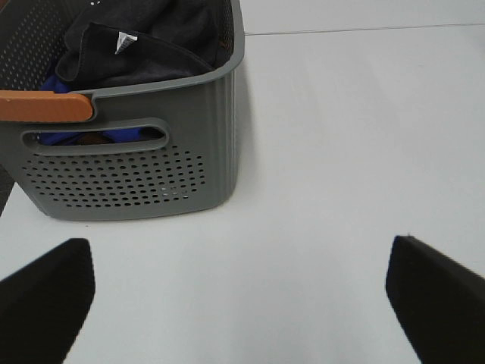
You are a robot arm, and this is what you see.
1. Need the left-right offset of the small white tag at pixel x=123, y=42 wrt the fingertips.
5 inches left.
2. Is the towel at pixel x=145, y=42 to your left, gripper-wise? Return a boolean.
True
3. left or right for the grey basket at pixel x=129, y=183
Left.
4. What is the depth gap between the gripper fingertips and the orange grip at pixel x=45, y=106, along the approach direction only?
About 7 inches.
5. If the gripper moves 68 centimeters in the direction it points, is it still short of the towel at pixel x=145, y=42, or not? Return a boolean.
False
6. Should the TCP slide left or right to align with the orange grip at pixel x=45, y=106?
Left.
